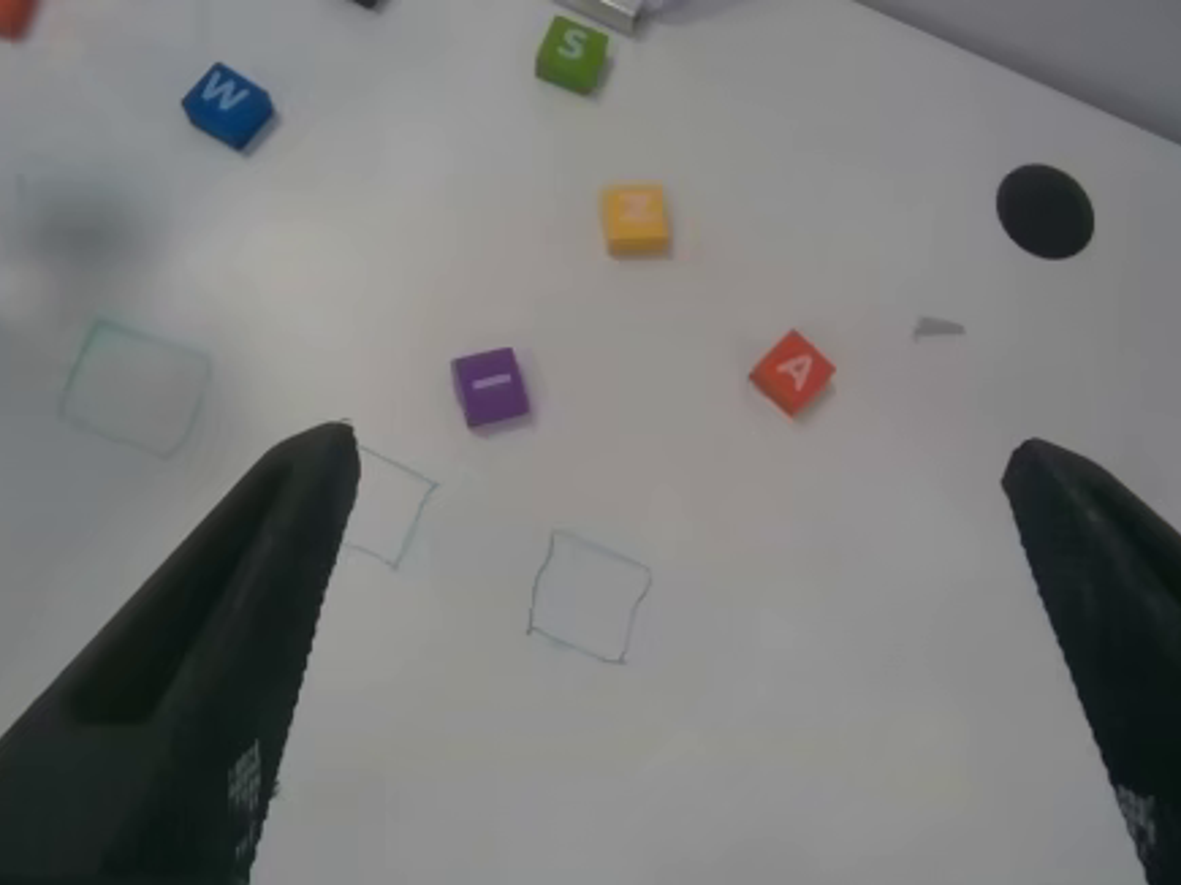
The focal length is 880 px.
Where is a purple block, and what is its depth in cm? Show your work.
Position in the image: (490, 375)
Endpoints: (483, 355), (499, 418)
Size in pixels = √((499 - 483)² + (418 - 355)²) = 65 px
Physical size ≈ 3.1 cm
Distance from the camera = focal length · physical size / size in pixels = 880 · 3.1 / 65 = 42.0 cm
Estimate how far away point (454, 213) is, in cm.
44.3
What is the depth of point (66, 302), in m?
0.406
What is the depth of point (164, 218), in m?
0.421
